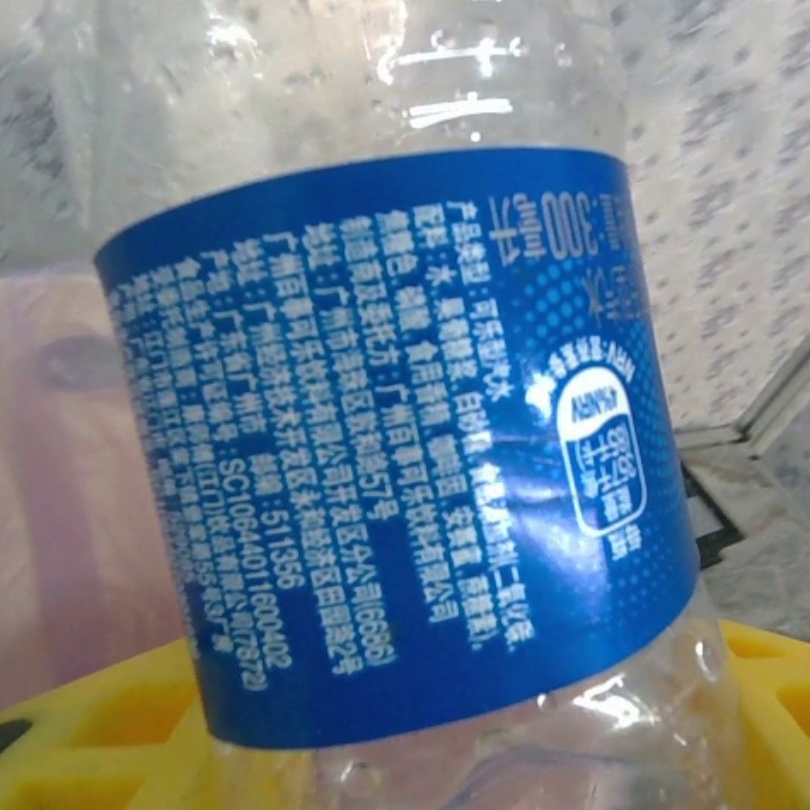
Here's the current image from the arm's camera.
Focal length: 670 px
To pick up the blue label at 391,358, how wide is it across? In cm, please.
5.3 centimeters

What's the depth to the blue label at 391,358? In cm, please.
5.6 centimeters

